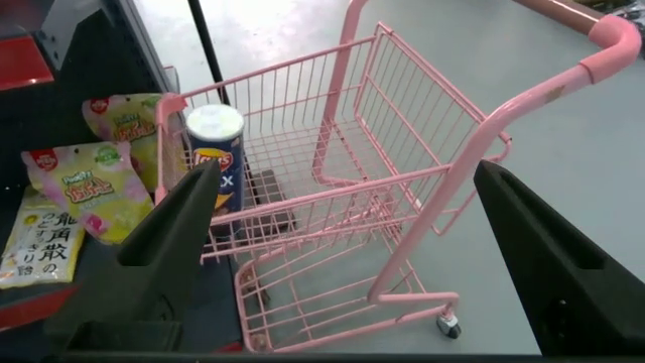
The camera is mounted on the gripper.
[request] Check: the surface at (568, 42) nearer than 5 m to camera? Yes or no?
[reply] Yes.
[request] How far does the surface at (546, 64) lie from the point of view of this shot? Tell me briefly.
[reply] Along the camera's viewing axis, the surface at (546, 64) is 2.04 m out.
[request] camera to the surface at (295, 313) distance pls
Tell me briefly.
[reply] In camera coordinates, the surface at (295, 313) has a depth of 1.03 m.
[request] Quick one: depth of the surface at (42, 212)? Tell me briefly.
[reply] The surface at (42, 212) has a depth from the camera of 0.66 m.
